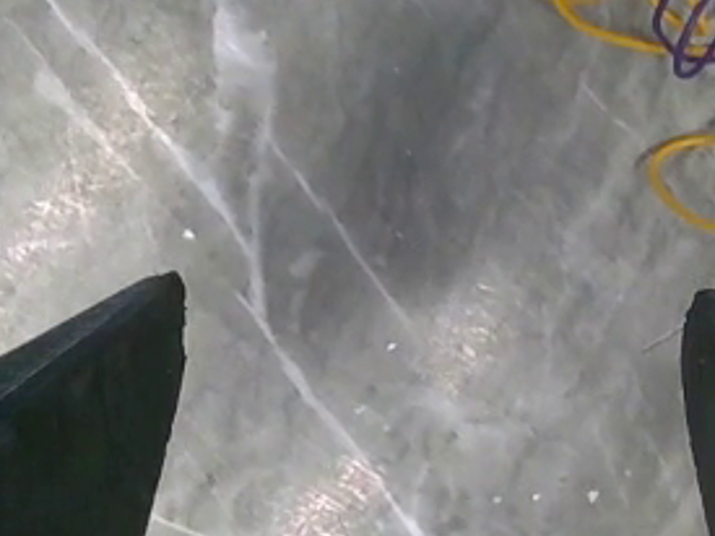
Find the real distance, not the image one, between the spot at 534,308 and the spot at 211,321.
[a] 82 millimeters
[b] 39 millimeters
[a]
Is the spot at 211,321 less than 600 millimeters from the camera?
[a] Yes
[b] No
[a]
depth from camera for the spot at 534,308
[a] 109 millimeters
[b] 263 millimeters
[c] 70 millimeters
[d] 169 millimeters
[b]
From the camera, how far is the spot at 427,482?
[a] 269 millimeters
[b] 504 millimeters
[a]
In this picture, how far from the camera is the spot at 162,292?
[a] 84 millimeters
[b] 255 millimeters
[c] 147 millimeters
[c]
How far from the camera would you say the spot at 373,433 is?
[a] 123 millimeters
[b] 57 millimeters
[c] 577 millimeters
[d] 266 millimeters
[d]
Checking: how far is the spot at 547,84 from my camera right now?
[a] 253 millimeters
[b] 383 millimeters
[a]
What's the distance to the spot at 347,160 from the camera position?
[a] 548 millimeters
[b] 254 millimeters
[b]
